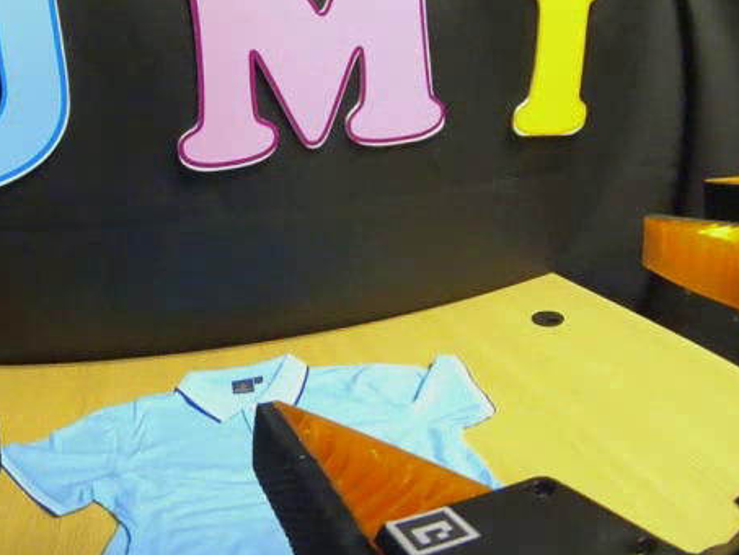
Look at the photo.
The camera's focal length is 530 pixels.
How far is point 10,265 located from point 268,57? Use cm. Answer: roughly 41 cm
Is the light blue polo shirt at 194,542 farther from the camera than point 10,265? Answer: no
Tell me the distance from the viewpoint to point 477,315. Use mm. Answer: roughly 816 mm
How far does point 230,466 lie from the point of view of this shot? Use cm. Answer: roughly 49 cm
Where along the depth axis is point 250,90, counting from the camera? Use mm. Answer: roughly 527 mm
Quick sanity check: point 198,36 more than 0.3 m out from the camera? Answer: yes
